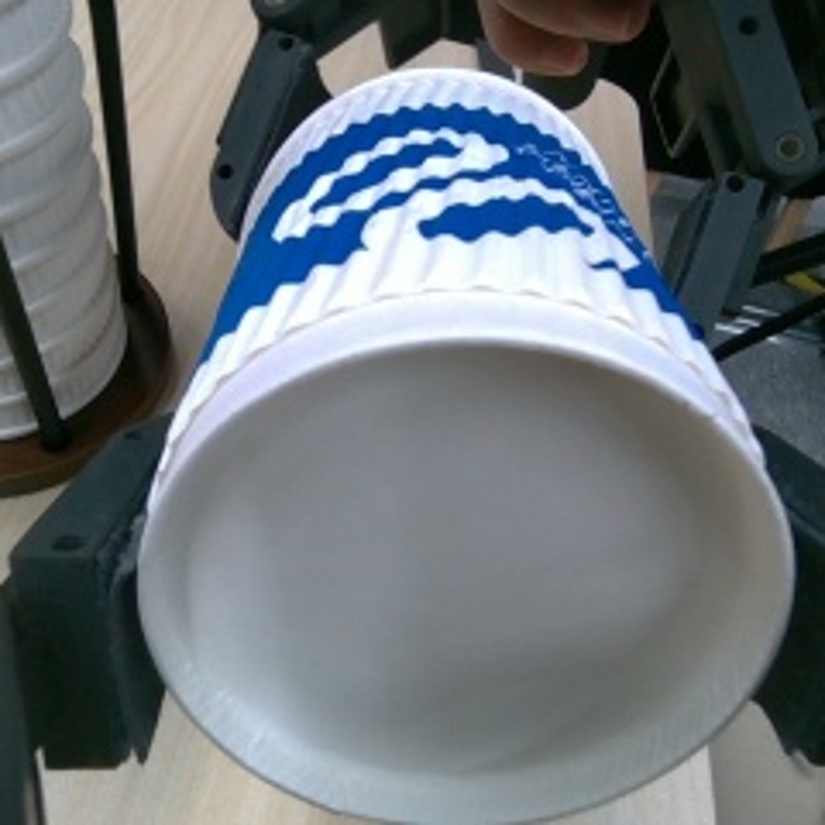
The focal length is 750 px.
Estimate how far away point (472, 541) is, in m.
0.067
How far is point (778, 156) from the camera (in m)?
0.128
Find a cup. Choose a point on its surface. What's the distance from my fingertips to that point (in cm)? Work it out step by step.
Where the fingertips would meet: at (428, 462), depth ≈ 11.4 cm
Cup: at (469, 568), depth ≈ 6.8 cm
Forward = object depth − fingertip depth = 6.8 − 11.4 = -4.6 cm
Right of the fingertips ≈ 0.0 cm
Down from the fingertips ≈ 0.7 cm
Distance = √(forward² + right² + down²) = √((-4.6)² + 0.0² + 0.7²) = 4.7 cm
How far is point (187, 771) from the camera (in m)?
0.185
